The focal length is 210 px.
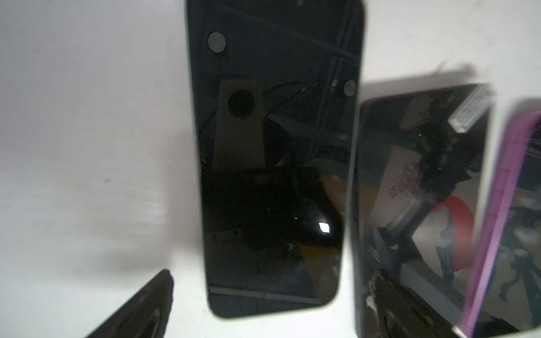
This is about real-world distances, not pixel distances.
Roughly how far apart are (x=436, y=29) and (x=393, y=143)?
5.4 cm

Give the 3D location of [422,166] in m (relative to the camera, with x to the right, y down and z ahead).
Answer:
(0.079, -0.001, 0.108)

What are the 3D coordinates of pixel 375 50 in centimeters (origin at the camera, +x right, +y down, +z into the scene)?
(5.0, -5.2, 9.5)

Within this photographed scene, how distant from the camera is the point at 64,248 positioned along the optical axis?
0.098 m

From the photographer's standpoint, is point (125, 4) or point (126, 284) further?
point (126, 284)

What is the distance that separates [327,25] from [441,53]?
61 millimetres

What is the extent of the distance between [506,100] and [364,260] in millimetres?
114

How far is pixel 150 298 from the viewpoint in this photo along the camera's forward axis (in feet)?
0.266

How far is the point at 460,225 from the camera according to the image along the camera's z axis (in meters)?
0.122

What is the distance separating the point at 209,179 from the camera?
0.097m

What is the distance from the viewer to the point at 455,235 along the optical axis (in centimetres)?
12.3

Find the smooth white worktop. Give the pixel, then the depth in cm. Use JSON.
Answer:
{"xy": [72, 140], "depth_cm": 8.7}

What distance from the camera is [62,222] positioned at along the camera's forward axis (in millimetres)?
95

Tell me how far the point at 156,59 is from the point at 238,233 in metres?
0.082

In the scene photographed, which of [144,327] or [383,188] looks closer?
[144,327]

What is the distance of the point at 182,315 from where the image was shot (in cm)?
11.6

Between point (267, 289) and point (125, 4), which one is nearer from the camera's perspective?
point (125, 4)

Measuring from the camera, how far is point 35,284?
0.100m
